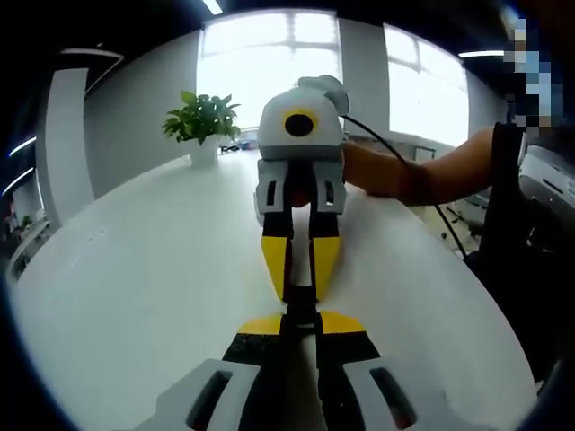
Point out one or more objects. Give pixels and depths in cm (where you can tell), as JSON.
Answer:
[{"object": "buckle", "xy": [301, 310], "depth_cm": 12.9}, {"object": "white table", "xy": [117, 296]}, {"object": "potted plant", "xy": [203, 121], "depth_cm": 62.0}]

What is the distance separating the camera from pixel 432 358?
0.08 m

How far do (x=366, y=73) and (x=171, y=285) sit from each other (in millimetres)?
2578

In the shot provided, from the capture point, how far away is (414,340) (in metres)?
0.10

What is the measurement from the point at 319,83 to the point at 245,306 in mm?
207

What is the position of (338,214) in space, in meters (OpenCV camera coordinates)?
(0.035, -0.010, 0.158)

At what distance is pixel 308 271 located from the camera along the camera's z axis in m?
0.17

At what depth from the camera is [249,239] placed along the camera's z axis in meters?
0.22

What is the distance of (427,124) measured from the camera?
1928 millimetres

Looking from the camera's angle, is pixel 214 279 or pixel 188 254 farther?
pixel 188 254

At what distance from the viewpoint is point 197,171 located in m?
0.61

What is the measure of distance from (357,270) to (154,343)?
0.631 feet

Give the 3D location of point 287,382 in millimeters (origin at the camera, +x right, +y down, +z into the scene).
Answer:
(-5, 94, 86)

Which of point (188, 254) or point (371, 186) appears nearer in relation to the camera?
point (188, 254)

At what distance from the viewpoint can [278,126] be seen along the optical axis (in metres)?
0.15

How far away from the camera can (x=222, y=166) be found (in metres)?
0.65

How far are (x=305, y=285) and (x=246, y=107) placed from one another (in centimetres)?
234.2

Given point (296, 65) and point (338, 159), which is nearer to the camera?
point (338, 159)
